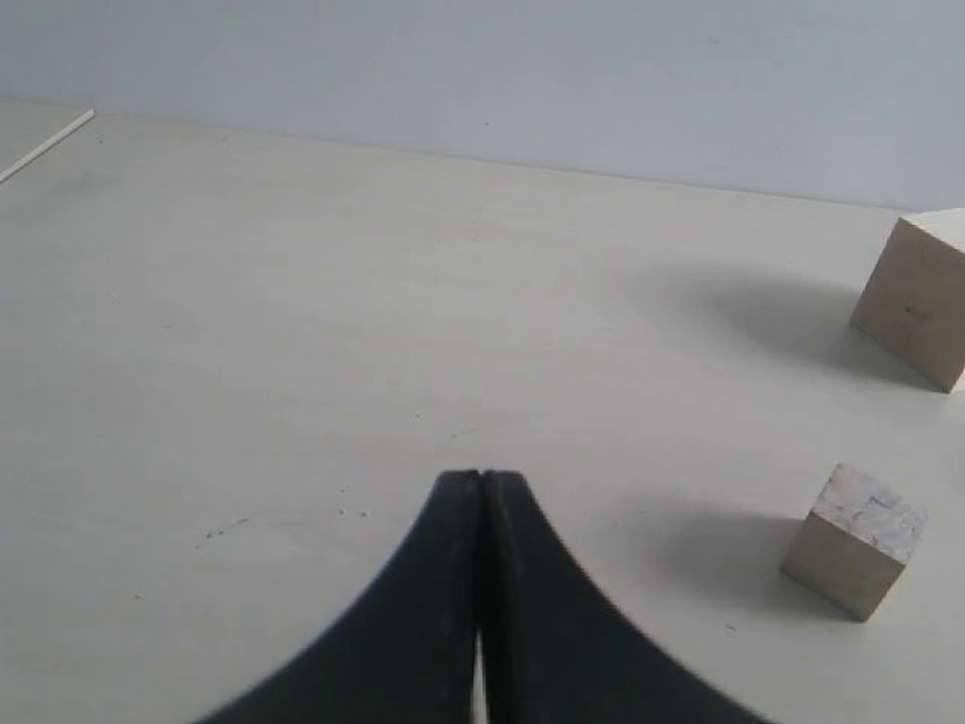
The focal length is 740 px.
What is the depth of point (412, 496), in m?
0.341
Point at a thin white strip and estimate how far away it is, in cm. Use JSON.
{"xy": [76, 124], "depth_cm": 63.0}
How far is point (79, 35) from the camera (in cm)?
61.7
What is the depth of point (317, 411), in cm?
38.0
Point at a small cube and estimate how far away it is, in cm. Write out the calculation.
Position in the image: (852, 546)
Edges: (822, 595), (888, 488)
Size in the image = √((888 − 822)² + (595 − 488)²) = 126 px
Actual size ≈ 5.3 cm
Depth = focal length × actual size / size in the image = 740 × 5.3 / 126 = 31.1 cm
